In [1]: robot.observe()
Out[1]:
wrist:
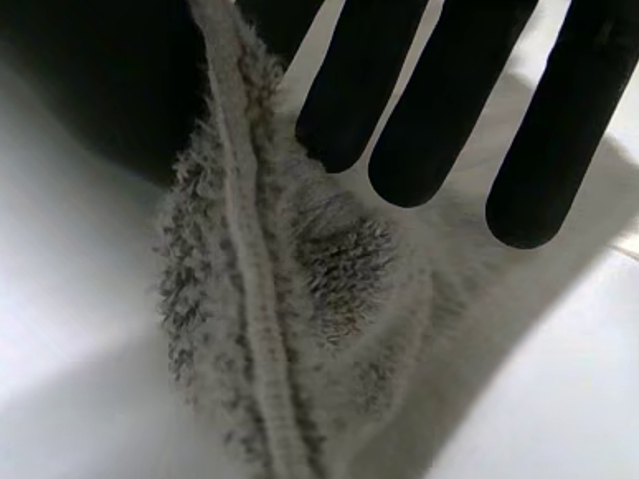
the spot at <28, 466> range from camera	5.9 in
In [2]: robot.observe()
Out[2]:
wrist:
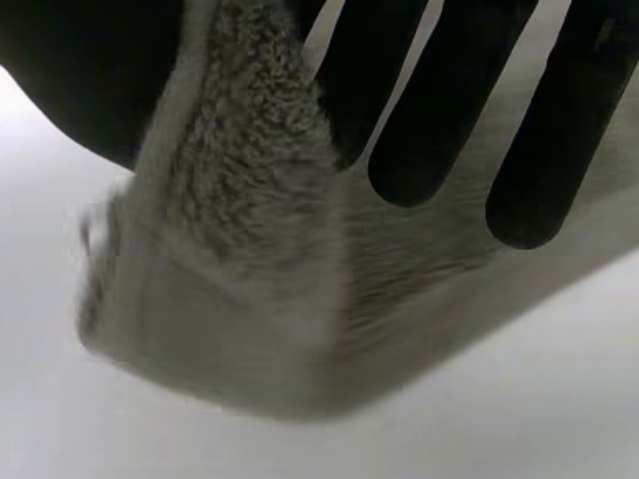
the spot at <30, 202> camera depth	9.6 in
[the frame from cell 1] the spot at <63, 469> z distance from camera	6.0 in
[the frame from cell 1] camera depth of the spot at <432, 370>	8.4 in
